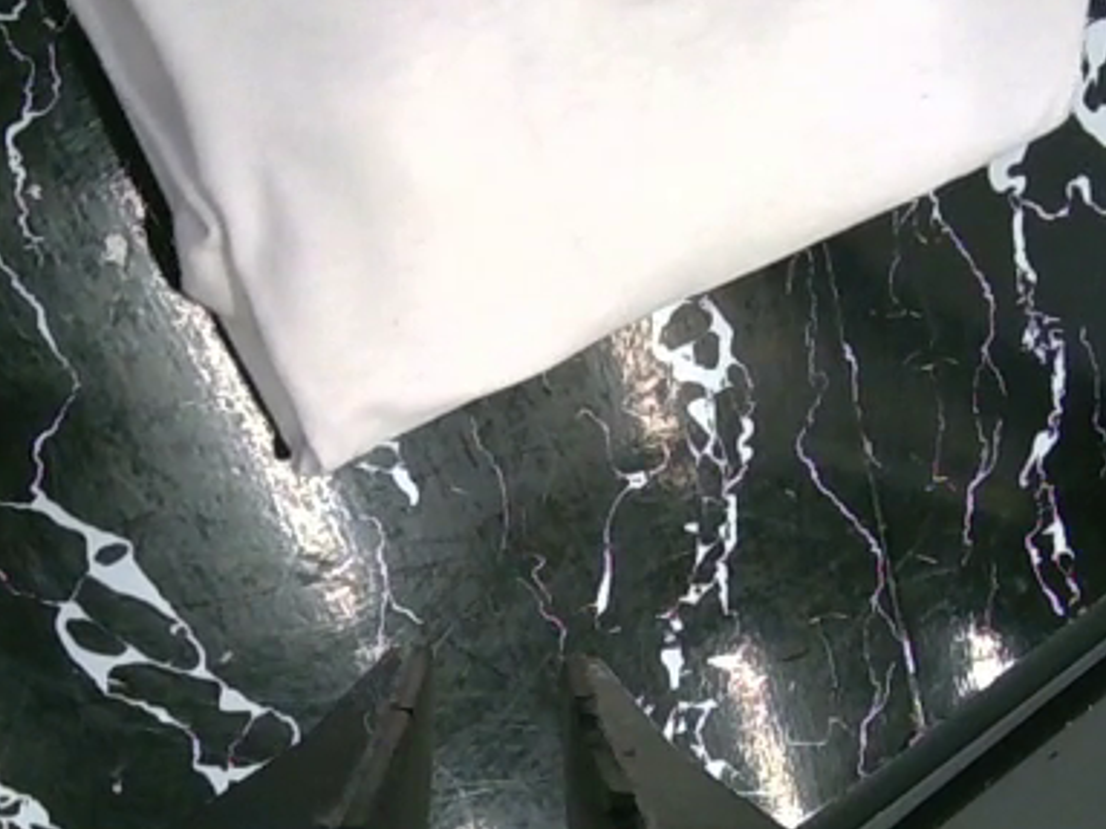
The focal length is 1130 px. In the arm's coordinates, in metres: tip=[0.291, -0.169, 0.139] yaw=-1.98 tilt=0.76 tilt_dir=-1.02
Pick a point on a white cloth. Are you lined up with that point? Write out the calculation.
White cloth: at (477, 99)
Going straight down, the gripper lands at: (232, 489)
Error right in the image ≈ 0.041 m
Error up in the image ≈ 0.083 m
Image right, in the arm's axes = (cos(yaw), sin(yaw)) = (cos(-1.98), sin(-1.98)) = (-0.398, -0.917)
Image up, in the arm's axes = (-sin(yaw), cos(yaw)) = (0.917, -0.398)
Move = error right × image right + error up × image up = 0.041 × (-0.398, -0.917) + 0.083 × (0.917, -0.398) = (0.060, -0.071) m
Target = tip + move = (0.291, -0.169) + (0.060, -0.071) = (0.351, -0.240) m
Length of the move = √(0.060² + (-0.071)²) = 0.093 m
Lined up (within 0.02 m)? 0.093 ≥ 0.02, so no
